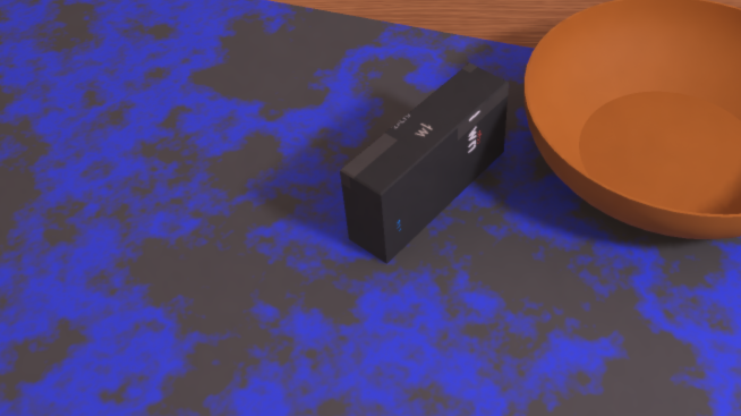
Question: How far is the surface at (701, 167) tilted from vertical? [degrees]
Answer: 90 degrees

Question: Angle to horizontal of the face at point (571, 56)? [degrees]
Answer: 57 degrees

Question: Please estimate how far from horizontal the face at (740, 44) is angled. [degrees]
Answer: 63 degrees

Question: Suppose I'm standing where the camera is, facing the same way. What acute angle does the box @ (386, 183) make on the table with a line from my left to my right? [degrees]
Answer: 48 degrees

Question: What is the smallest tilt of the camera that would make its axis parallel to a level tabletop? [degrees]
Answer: 49 degrees

